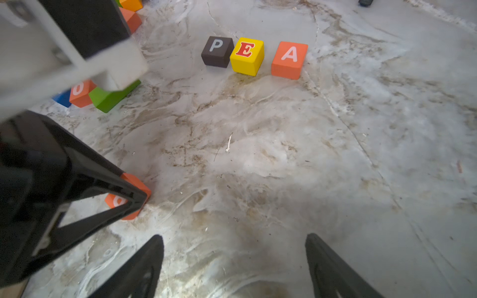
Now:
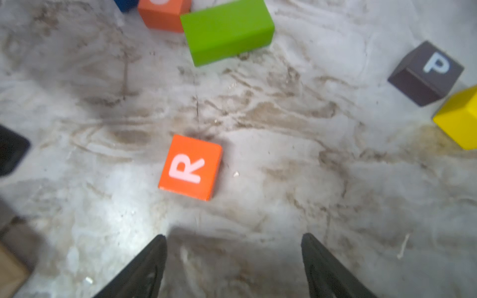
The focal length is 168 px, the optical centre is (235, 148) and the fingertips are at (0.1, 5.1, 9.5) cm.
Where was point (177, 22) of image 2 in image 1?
[88, 97]
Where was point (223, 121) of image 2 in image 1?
[123, 131]
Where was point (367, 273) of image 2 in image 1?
[210, 167]
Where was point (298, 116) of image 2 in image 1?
[161, 108]
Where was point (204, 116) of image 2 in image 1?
[113, 134]
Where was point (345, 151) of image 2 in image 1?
[188, 112]
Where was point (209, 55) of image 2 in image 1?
[109, 103]
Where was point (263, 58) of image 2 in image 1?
[139, 90]
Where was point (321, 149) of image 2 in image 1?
[175, 117]
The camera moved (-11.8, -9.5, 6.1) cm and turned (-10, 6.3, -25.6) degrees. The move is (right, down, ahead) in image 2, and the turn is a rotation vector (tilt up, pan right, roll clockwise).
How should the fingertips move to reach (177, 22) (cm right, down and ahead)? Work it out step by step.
In image 1: (88, 97)
Lens distortion: small
With the camera's turn undone = (88, 97) rotated by (10, -6.3, 25.6) degrees = (86, -24)
Parallax in x = 86 - 177 = -91 px
Pixels from centre = 86 - 235 = -149 px
Depth = (focal length * move right - pixels from centre * move ahead) / parallax = (168 * (-11.8) - (-149) * 6.1) / (-91) = (-1982.4 - (-908.9)) / (-91) = -1073.5 / (-91) = 11.8 cm
Right of the camera ≈ -4.0 cm
Down from the camera ≈ -8.3 cm
From the fingertips = (right, down, depth) - fingertips = (-4.0, -8.3, 11.8) - (0.1, 5.1, 9.5) = (-4.1, -13.4, 2.3) cm
Is that point where the fingertips would close? no
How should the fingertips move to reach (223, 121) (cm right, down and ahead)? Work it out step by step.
In image 1: (123, 131)
Lens distortion: small
With the camera's turn undone = (123, 131) rotated by (10, -6.3, 25.6) degrees = (115, 39)
Parallax in x = 115 - 223 = -108 px
Pixels from centre = 115 - 235 = -120 px
Depth = (focal length * move right - pixels from centre * move ahead) / parallax = (168 * (-11.8) - (-120) * 6.1) / (-108) = (-1982.4 - (-732)) / (-108) = -1250.4 / (-108) = 11.6 cm
Right of the camera ≈ -0.8 cm
Down from the camera ≈ -1.7 cm
From the fingertips = (right, down, depth) - fingertips = (-0.8, -1.7, 11.6) - (0.1, 5.1, 9.5) = (-0.9, -6.8, 2.1) cm
Is that point where the fingertips would close? no
